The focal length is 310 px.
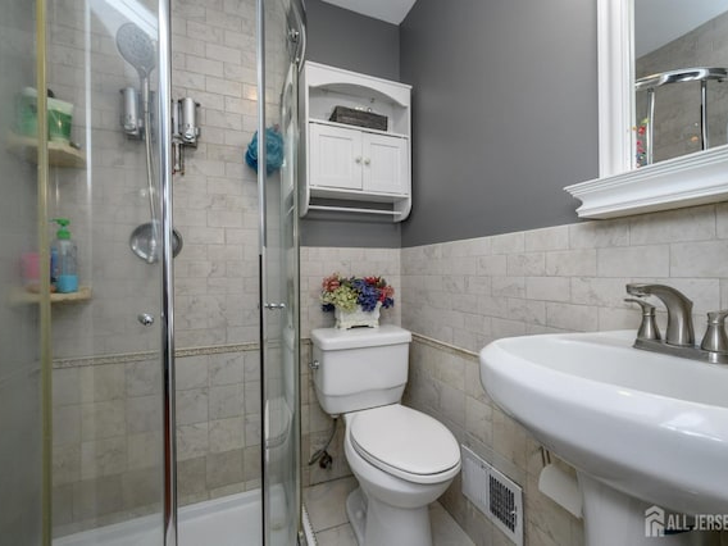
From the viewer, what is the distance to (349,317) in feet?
5.09

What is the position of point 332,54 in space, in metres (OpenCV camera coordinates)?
(-0.16, -1.17, 1.64)

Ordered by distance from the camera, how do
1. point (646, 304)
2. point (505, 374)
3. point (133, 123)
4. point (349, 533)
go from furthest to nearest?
point (349, 533)
point (133, 123)
point (646, 304)
point (505, 374)

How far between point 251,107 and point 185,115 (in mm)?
309

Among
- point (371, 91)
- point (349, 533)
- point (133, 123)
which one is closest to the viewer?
point (133, 123)

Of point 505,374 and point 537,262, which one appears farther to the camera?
point 537,262

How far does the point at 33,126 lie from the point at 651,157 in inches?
53.4

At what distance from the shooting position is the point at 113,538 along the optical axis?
86cm

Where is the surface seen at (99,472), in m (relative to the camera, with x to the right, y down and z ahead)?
(-0.74, 0.56, 0.87)

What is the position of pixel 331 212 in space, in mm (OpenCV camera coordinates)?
(-174, -333, 1674)

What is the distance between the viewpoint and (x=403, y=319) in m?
1.77

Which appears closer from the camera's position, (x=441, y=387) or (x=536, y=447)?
(x=536, y=447)

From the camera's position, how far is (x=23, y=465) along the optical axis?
0.62 metres

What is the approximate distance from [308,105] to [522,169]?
1.04m

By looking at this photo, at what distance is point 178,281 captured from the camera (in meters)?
1.41

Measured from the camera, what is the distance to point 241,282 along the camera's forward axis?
152 cm

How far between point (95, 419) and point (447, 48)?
6.31ft

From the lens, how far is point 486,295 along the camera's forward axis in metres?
1.19

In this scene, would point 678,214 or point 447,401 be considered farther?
point 447,401

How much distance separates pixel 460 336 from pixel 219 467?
1268mm

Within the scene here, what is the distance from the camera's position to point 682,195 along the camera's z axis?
60 centimetres

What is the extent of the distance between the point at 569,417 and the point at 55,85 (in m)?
1.23

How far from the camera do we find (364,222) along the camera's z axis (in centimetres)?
175
